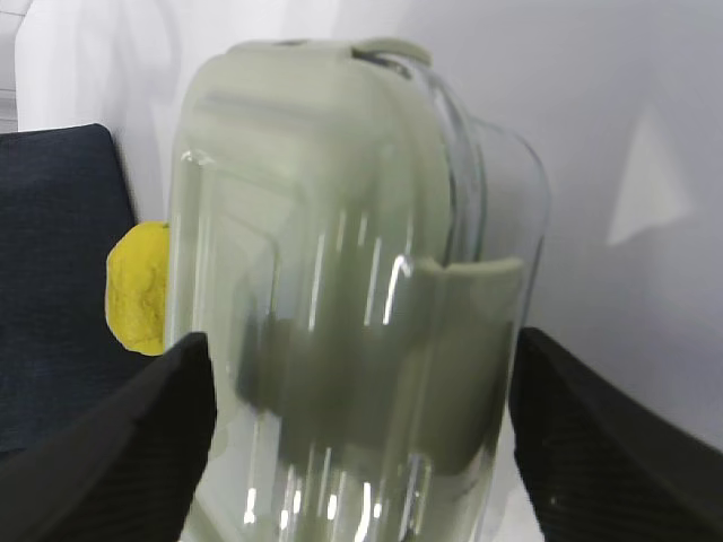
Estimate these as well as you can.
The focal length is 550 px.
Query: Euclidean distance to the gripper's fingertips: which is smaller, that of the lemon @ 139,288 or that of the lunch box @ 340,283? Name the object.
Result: the lunch box
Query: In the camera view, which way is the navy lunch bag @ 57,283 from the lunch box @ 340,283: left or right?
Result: left
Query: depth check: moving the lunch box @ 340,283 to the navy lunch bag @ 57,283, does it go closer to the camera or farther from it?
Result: farther
